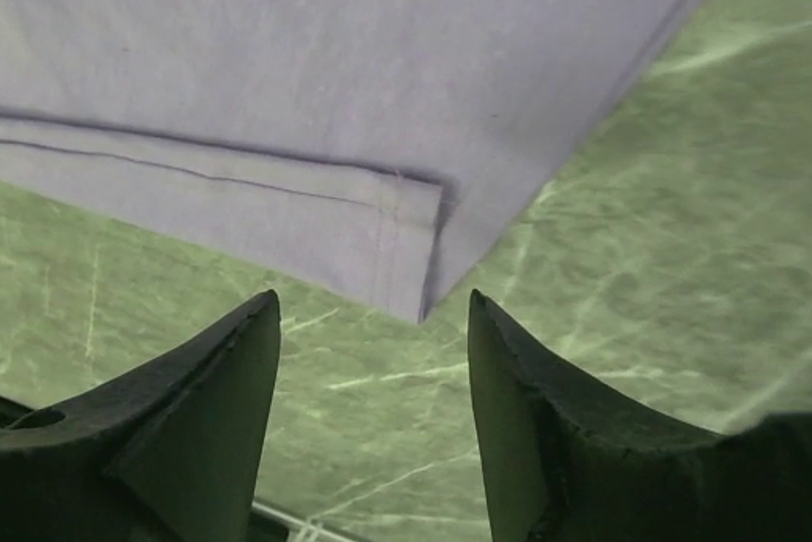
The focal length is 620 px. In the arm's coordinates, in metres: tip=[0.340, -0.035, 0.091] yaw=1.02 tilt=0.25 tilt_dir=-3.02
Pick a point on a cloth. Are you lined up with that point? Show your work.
Cloth: at (315, 67)
Where the gripper would land: (417, 134)
Gap right in the image ≈ -0.034 m
Gap up in the image ≈ 0.021 m
Image right, in the arm's axes = (cos(yaw), sin(yaw)) = (cos(1.02), sin(1.02)) = (0.523, 0.852)
Image up, in the arm's axes = (-sin(yaw), cos(yaw)) = (-0.852, 0.523)
Move = gap right × image right + gap up × image up = -0.034 × (0.523, 0.852) + 0.021 × (-0.852, 0.523) = (-0.036, -0.018) m
Target = tip + move = (0.340, -0.035) + (-0.036, -0.018) = (0.304, -0.053) m
Distance to move = √((-0.036)² + (-0.018)²) = 0.040 m
Lined up (within 0.02 m)? 0.040 ≥ 0.02, so no
